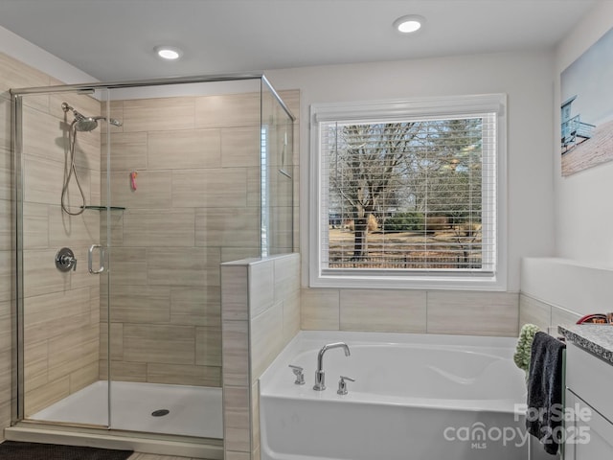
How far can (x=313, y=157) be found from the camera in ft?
9.96

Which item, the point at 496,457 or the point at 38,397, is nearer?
the point at 496,457

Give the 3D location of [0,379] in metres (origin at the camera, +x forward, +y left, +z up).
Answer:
(2.39, 1.78, -0.87)

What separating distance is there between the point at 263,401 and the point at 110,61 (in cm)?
252

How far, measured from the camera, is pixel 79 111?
8.25ft

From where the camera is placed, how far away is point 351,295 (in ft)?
9.82

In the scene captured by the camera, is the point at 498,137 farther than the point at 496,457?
Yes

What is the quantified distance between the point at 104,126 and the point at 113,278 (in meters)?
0.93

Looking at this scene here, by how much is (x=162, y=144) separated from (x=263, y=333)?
50.6 inches

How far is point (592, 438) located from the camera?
110cm

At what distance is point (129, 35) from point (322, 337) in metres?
2.37

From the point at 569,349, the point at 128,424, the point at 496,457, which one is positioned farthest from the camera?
the point at 128,424

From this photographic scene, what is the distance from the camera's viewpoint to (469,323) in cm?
286

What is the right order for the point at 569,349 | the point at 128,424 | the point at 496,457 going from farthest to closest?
the point at 128,424
the point at 496,457
the point at 569,349

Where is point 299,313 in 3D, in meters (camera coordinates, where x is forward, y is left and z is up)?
(3.03, 0.05, -0.62)

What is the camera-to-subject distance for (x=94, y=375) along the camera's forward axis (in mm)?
2539

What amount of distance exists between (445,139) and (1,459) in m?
3.31

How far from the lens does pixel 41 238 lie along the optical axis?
2.52 meters

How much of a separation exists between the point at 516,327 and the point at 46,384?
10.1ft

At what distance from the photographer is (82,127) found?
2.51 meters

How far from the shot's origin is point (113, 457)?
2.25 meters

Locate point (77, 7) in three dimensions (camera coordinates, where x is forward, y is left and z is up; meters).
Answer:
(2.21, 1.24, 1.20)

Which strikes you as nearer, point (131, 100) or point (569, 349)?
point (569, 349)
